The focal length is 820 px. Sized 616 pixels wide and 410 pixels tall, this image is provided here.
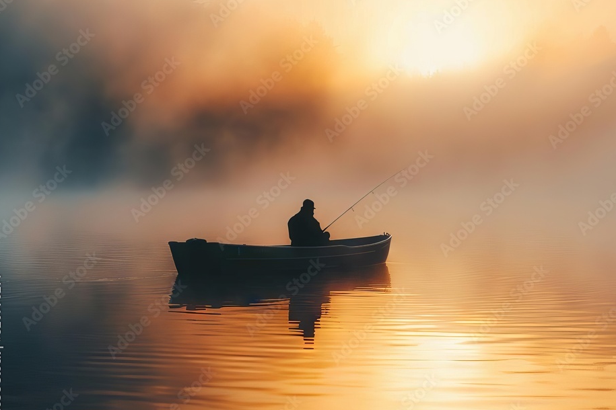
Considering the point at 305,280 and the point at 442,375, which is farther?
the point at 305,280

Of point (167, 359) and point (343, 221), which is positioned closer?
point (167, 359)

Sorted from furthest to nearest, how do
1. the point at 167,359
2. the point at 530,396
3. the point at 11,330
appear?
the point at 11,330
the point at 167,359
the point at 530,396

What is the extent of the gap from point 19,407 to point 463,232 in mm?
41995

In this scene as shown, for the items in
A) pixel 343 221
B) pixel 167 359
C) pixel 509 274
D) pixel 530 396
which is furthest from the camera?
pixel 343 221

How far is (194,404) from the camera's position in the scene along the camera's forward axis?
11.3 meters

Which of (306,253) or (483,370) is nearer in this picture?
(483,370)

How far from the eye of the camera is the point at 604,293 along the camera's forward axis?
937 inches

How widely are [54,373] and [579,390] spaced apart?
820 centimetres

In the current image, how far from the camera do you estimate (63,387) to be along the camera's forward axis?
39.9ft

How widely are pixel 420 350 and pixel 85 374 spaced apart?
6.09m

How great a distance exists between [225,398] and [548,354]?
654cm

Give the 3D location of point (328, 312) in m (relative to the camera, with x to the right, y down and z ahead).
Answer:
(0.50, 2.66, 20.12)

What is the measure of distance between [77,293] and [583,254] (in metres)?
23.1

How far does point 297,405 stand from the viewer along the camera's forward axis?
11.3m

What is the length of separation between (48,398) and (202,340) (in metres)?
4.79

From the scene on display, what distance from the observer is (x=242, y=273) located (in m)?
25.8

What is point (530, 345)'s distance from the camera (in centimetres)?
1586

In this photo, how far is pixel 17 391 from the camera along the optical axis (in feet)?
39.0

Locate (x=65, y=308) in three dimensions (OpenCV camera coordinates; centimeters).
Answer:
(-589, 253, 1993)

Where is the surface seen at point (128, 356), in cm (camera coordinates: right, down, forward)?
(-316, 268, 1445)

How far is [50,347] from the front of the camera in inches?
599

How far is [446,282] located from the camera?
2611 cm
